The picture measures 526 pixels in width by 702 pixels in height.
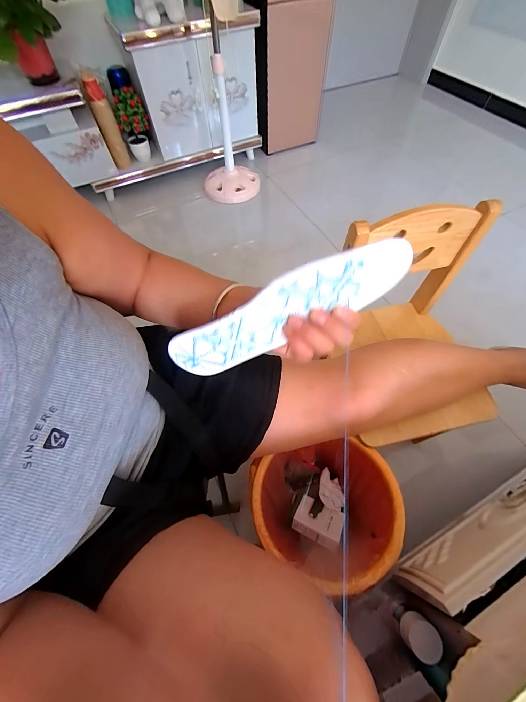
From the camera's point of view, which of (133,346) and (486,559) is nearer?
(133,346)

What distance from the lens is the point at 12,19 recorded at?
78.0cm

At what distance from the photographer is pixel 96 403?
0.244 meters

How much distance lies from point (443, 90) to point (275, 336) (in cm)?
273.8

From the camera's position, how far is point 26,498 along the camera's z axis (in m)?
0.204

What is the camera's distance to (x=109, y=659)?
21.2 cm

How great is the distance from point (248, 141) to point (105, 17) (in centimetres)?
66.3

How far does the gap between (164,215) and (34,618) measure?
1571 mm

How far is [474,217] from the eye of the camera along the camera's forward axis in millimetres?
444

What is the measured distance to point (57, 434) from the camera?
0.224 m

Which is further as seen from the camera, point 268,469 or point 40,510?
point 268,469

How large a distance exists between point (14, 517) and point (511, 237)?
1.664 meters

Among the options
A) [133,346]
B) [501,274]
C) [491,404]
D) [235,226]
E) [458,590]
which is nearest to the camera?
[133,346]

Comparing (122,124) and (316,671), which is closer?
(316,671)

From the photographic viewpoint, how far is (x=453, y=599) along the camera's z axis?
37.1 centimetres

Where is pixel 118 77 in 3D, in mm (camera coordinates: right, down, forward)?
(-611, -1154, 1142)

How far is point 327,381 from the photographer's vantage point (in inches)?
17.06

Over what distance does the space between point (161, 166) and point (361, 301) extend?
4.878 ft

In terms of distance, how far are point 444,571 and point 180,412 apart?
47.9 centimetres

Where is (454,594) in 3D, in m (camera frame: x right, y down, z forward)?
(0.266, 0.337, 0.376)

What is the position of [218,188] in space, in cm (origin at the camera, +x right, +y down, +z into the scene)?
(-21.0, -76.7, 128.3)

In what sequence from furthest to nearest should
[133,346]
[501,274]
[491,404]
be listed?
1. [501,274]
2. [491,404]
3. [133,346]

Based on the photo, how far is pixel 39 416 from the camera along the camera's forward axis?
0.218m
